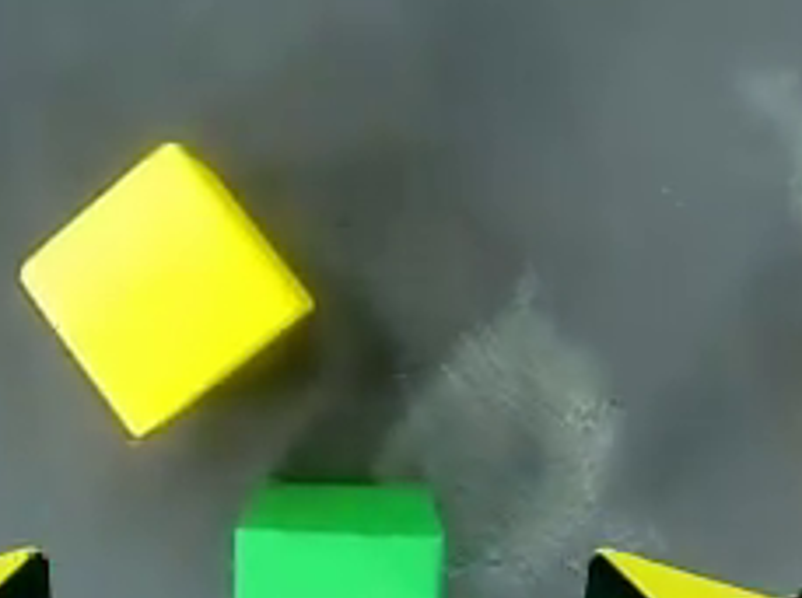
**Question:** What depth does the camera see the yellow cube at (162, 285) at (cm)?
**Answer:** 9.8cm.

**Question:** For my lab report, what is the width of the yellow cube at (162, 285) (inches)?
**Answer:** 1.2in.

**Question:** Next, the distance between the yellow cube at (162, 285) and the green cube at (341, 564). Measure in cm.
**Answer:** 4.5cm.

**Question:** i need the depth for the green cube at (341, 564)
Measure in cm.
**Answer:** 9.5cm.

